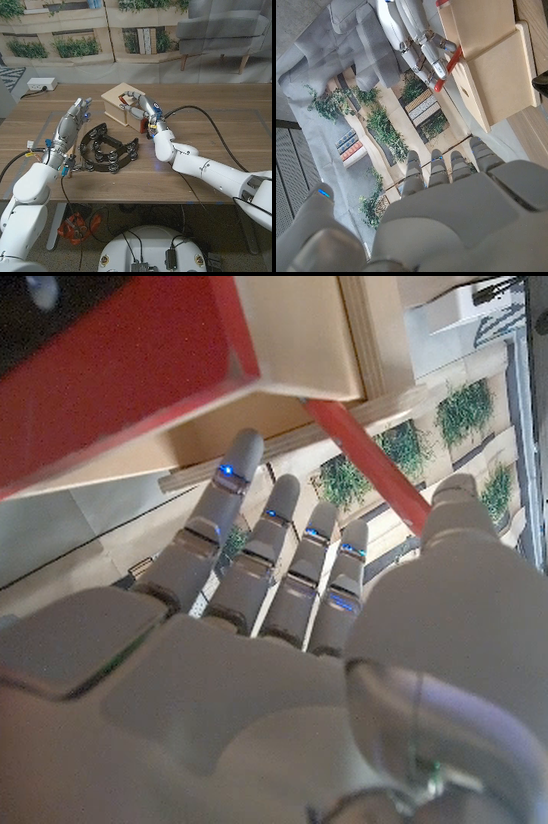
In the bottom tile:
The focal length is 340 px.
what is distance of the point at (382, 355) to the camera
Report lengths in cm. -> About 14.1 cm
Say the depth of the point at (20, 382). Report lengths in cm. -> About 9.6 cm
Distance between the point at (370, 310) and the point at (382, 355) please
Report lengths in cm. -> About 1.6 cm
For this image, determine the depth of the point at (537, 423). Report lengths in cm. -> About 160.2 cm
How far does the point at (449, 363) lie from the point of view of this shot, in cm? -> About 63.7 cm
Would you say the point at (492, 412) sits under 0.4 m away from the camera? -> No
